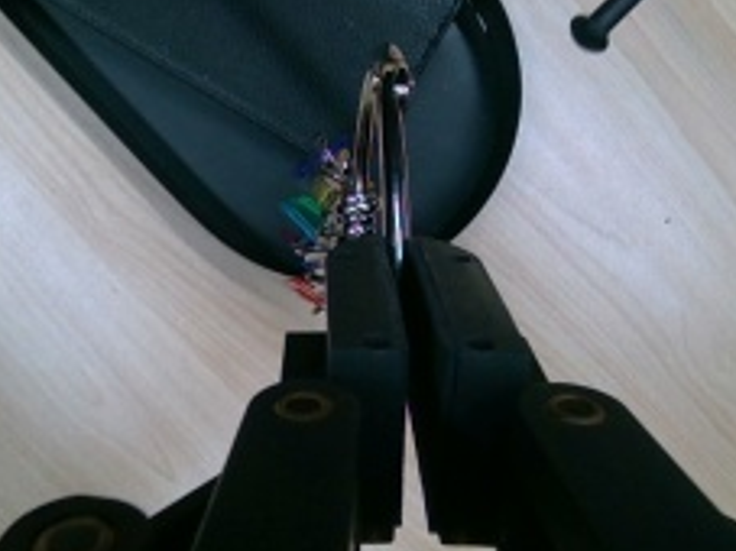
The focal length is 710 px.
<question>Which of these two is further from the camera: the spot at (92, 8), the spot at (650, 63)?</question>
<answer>The spot at (650, 63).</answer>
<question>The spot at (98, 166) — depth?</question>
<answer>30.7 cm.</answer>
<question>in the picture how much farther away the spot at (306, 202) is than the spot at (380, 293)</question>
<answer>22.0 cm.</answer>
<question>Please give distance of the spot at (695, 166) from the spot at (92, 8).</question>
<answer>27.9 cm.</answer>
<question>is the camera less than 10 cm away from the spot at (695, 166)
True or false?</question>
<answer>False.</answer>
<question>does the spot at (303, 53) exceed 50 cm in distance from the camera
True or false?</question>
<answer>False.</answer>
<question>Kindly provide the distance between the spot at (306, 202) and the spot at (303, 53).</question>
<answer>6.4 cm.</answer>
